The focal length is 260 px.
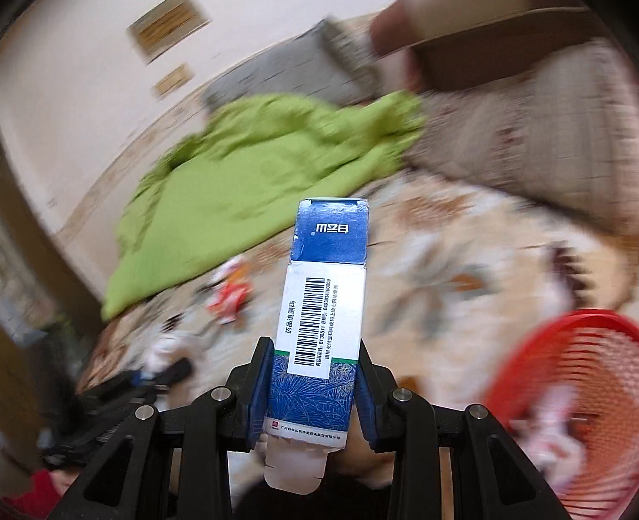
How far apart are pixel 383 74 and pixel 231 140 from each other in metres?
0.609

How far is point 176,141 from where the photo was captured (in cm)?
90.0

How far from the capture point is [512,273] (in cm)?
24.6

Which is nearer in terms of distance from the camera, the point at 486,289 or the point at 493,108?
the point at 486,289

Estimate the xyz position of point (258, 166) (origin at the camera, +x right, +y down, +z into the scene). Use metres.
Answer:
(-0.188, -0.294, 0.754)

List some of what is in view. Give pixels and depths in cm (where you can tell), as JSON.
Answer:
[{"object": "carton", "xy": [322, 323], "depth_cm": 9.7}, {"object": "red basket", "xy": [587, 391]}]

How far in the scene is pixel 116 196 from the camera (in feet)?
3.082

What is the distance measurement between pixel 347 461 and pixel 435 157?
0.590 metres

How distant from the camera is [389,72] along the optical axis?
0.738 m

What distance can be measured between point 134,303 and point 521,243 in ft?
3.678

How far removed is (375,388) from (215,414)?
0.052 meters

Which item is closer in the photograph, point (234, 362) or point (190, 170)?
point (234, 362)

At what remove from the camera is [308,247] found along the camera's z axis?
0.107 meters

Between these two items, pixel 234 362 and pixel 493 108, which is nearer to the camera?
pixel 234 362

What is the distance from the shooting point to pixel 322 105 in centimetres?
69.7

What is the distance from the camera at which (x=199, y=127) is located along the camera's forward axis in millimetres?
894

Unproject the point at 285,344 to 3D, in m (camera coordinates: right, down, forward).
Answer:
(-0.013, 0.033, 0.097)

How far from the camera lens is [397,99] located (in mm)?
543
